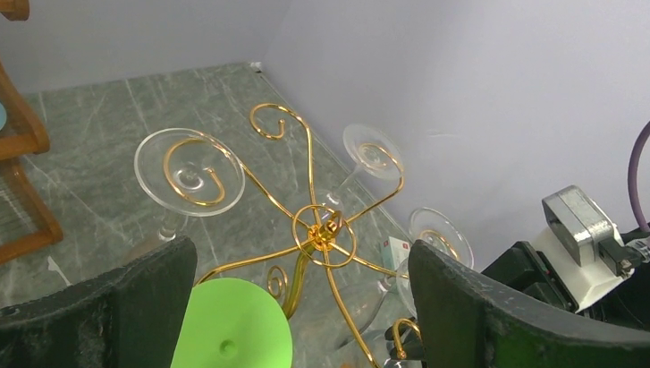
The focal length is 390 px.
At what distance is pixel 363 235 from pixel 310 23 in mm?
503

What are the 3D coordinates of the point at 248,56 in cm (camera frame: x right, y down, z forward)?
(-19.3, -31.6, 96.6)

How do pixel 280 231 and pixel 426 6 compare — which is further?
pixel 426 6

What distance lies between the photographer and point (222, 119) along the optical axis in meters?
0.802

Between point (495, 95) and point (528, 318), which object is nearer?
point (528, 318)

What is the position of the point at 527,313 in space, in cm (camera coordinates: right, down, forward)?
(4.0, 2.6, 7.7)

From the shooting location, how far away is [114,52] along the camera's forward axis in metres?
0.666

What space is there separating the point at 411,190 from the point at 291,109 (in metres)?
0.349

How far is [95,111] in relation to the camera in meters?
0.647

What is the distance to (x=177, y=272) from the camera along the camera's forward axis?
0.414ft

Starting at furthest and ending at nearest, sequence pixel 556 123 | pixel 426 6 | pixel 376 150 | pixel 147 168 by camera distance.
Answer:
1. pixel 426 6
2. pixel 556 123
3. pixel 376 150
4. pixel 147 168

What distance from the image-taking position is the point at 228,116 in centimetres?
81.6

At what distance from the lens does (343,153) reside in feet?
3.156

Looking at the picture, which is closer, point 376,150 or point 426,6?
point 376,150

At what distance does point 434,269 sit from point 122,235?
540 millimetres

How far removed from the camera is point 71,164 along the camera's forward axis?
0.568 m

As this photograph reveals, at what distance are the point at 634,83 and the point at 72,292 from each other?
0.798m

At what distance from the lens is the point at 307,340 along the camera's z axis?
59.7 centimetres

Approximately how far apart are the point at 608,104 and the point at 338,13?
54.7cm

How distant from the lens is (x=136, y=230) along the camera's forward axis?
0.560m

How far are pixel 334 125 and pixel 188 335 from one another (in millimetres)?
807

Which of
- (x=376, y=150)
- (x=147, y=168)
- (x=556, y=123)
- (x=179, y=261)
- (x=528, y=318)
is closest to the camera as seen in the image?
(x=528, y=318)

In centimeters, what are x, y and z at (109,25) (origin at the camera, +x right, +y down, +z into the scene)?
(-34.9, -25.6, 61.9)
